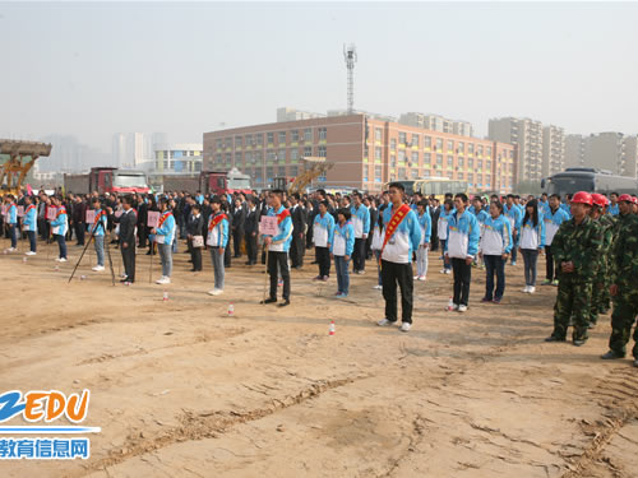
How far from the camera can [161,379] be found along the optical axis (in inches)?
228

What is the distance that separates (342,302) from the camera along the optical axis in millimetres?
10415

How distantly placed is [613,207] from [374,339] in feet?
36.5

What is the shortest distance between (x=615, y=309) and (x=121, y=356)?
6392mm

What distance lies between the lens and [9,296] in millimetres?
10555

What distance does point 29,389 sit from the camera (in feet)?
17.8

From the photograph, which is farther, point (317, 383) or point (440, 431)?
point (317, 383)

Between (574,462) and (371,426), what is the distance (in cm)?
166

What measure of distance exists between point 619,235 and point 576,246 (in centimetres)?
54

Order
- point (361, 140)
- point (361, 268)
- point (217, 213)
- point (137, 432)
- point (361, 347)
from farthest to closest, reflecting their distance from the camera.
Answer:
1. point (361, 140)
2. point (361, 268)
3. point (217, 213)
4. point (361, 347)
5. point (137, 432)

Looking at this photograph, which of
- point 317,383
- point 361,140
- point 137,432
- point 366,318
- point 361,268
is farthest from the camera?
point 361,140

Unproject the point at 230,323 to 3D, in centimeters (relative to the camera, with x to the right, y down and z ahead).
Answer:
(-145, 138, 846)

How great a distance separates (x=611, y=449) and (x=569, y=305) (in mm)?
3364

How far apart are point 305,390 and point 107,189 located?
97.6 ft

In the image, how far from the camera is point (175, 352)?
6.79 metres

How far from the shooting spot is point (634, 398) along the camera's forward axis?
18.1 ft

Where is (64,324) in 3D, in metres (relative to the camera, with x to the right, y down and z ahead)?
(-4.09, 1.37, 8.28)

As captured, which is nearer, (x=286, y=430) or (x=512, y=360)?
(x=286, y=430)

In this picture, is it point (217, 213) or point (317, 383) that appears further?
point (217, 213)

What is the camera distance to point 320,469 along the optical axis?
156 inches

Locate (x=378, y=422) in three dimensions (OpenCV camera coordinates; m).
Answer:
(0.55, 1.70, 4.81)

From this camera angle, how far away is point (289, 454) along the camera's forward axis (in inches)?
165

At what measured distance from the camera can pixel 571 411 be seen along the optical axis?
514 cm
